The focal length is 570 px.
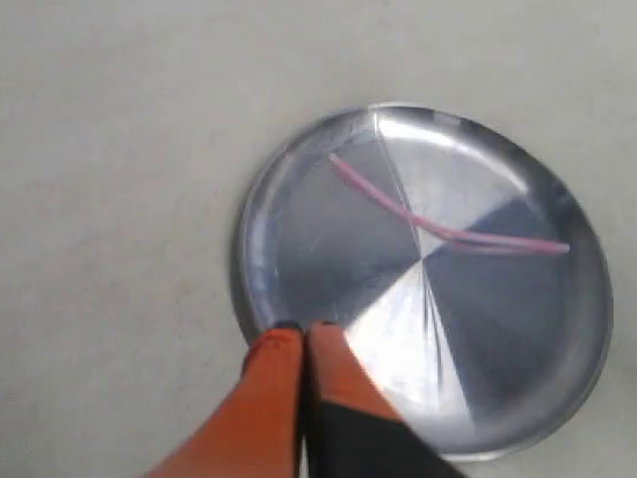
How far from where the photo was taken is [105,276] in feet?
1.226

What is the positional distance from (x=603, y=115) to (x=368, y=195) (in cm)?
23.3

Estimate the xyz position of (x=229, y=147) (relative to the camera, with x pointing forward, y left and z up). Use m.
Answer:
(0.431, 0.068, 0.070)

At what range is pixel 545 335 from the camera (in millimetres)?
397

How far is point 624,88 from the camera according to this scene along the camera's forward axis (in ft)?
1.697

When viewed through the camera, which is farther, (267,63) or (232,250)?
(267,63)

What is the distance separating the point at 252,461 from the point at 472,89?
1.549ft

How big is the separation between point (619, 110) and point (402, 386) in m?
0.322

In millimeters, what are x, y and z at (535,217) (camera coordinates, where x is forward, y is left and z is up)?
(437, -163, 16)

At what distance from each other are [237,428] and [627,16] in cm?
62.3

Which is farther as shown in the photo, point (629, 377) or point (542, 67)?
point (542, 67)

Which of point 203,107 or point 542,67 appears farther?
point 542,67

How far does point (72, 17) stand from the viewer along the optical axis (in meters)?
0.463

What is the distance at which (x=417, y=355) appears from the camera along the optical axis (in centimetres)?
37.9

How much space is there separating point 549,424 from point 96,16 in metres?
0.454

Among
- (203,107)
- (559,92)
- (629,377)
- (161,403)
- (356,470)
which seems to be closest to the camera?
(356,470)

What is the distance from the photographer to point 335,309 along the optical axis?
0.384m

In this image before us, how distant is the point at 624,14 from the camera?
56.2cm

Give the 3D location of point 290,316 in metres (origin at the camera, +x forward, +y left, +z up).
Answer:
(0.376, 0.018, -0.050)

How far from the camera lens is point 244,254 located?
379mm

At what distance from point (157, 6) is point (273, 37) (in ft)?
0.339

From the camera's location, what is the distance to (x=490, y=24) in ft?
1.740

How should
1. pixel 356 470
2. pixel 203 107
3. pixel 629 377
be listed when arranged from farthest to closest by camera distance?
pixel 203 107, pixel 629 377, pixel 356 470
